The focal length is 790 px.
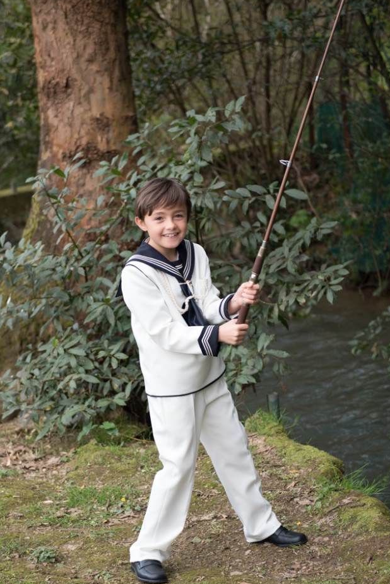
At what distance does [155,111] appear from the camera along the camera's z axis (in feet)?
30.1

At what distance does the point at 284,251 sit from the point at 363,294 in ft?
19.0

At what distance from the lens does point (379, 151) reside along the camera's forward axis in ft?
30.7

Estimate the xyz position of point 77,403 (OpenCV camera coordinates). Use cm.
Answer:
(-74, 70, 493)

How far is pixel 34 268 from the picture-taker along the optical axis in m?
4.76

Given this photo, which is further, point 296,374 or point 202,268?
point 296,374

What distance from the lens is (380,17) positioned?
819cm

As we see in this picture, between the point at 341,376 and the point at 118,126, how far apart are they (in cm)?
354

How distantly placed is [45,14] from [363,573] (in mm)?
4305

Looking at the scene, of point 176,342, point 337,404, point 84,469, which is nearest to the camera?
point 176,342

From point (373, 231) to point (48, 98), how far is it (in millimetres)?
5225

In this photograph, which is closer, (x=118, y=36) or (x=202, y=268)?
(x=202, y=268)

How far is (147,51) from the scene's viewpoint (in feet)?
29.4

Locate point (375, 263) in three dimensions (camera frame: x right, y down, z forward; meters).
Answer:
(2.20, -0.35, 9.63)

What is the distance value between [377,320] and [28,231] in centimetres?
261

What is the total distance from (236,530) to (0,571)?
3.53 ft

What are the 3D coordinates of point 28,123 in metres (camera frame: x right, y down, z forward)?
(-2.06, -2.07, 9.75)

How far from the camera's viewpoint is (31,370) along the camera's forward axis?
16.1 feet

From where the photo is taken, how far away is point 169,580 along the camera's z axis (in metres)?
3.20

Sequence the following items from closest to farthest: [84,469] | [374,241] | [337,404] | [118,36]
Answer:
[84,469] → [118,36] → [337,404] → [374,241]

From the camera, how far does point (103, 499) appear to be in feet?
13.4

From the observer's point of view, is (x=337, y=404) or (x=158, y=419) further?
(x=337, y=404)

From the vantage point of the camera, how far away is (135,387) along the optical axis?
532 centimetres
